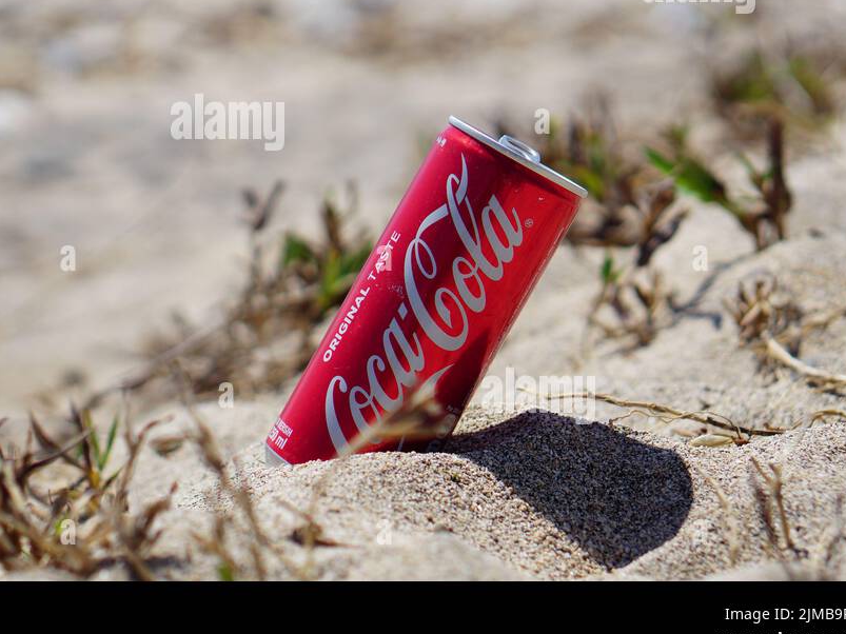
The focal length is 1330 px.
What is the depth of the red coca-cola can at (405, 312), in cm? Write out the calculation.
Edges: (508, 137), (322, 461)
Physical size ~ 12.0 cm
Size in the image = sqrt((508 - 322)**2 + (461 - 137)**2) = 374 px
Depth = focal length * physical size / size in the image = 1330 * 12.0 / 374 = 42.7 cm
